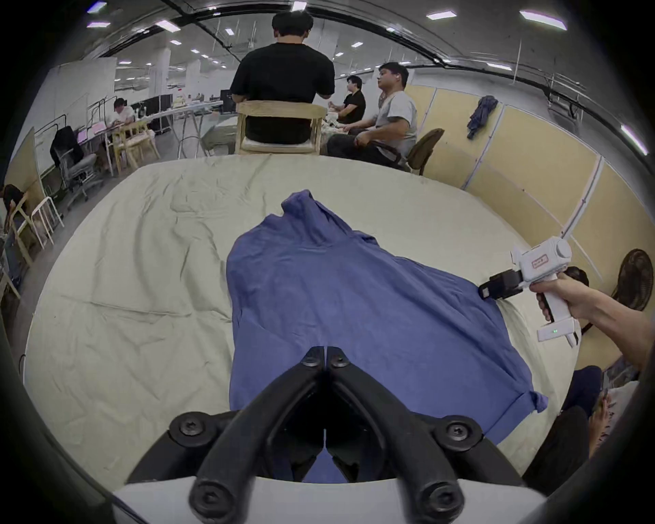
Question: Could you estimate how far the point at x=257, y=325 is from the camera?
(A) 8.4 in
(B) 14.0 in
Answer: A

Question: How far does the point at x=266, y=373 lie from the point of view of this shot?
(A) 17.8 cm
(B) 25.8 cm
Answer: A

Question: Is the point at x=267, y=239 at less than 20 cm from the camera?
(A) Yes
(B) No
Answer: B

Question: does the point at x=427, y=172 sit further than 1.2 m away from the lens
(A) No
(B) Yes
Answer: B

